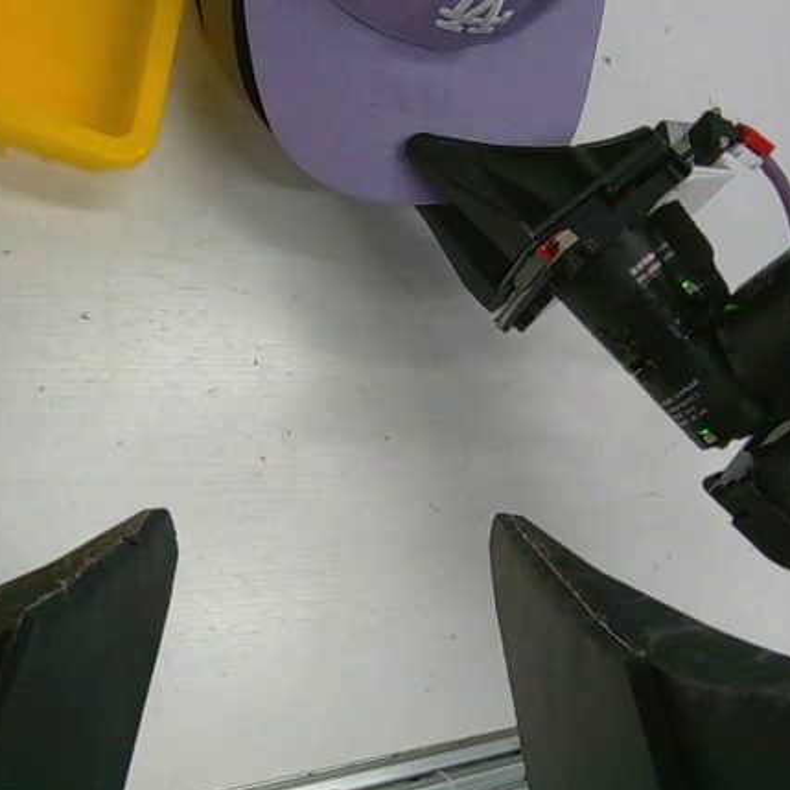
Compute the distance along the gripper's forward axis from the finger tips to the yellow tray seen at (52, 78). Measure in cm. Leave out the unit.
29.8
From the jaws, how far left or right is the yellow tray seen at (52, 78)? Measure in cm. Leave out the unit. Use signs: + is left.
+15.3
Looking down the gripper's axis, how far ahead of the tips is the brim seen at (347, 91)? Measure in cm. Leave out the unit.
25.5
